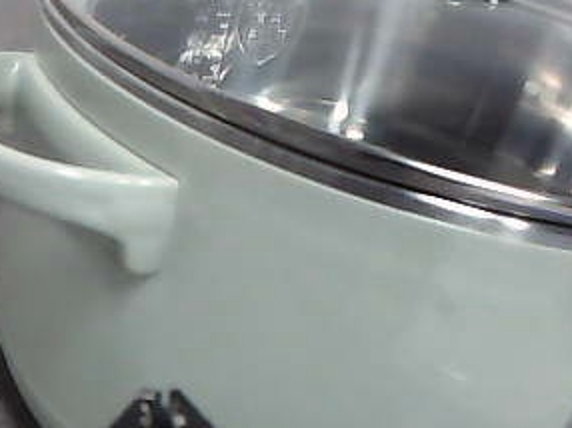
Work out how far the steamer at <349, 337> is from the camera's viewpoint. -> 19.3 centimetres.
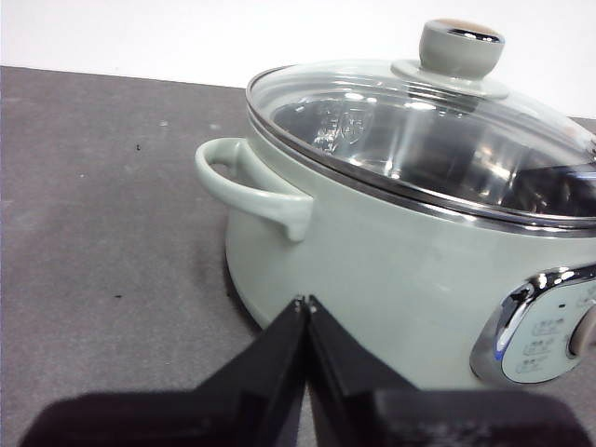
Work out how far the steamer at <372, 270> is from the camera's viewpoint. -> 19.4 centimetres.
